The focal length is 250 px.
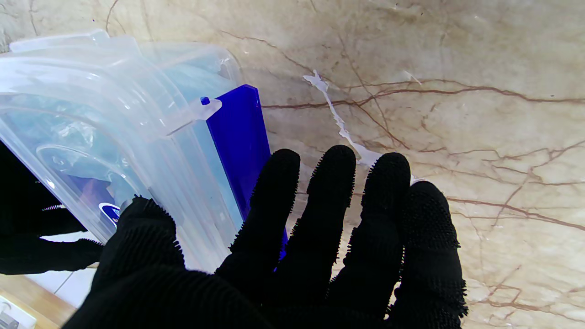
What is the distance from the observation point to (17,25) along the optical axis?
0.190 m

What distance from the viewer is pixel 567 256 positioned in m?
0.126

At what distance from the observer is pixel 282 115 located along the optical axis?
0.470ft

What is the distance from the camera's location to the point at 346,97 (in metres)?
0.121

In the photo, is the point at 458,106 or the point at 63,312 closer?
the point at 458,106

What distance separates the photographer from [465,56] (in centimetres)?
9.2

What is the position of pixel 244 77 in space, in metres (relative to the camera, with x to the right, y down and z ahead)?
(-0.023, -0.053, 0.138)

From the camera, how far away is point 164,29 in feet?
0.455

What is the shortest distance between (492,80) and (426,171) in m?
0.049

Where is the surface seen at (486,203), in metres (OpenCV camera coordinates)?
(0.102, 0.015, 0.126)

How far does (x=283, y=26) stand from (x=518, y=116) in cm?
10.4

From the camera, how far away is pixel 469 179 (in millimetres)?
122

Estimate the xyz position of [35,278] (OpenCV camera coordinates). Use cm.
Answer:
(-45.9, 19.3, 44.8)

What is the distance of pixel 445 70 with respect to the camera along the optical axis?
98 mm

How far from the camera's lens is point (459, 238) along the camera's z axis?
0.147m

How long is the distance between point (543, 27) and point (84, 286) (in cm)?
63.1

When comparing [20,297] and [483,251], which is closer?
[483,251]

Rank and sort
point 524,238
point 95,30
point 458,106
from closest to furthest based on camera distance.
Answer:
point 458,106
point 524,238
point 95,30

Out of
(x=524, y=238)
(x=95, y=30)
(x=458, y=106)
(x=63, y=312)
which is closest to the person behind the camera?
(x=458, y=106)

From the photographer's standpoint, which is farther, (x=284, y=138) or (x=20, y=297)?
(x=20, y=297)

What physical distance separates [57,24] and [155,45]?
0.090 metres

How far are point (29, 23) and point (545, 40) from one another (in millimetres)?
304

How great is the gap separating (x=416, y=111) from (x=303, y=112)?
0.055m
